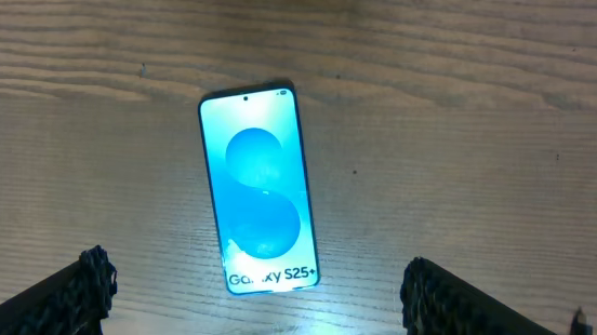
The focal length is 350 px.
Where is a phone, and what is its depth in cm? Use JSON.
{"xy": [248, 115], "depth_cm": 26.4}
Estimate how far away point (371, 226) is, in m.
0.28
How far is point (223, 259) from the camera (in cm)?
27.6
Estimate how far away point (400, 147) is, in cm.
27.0
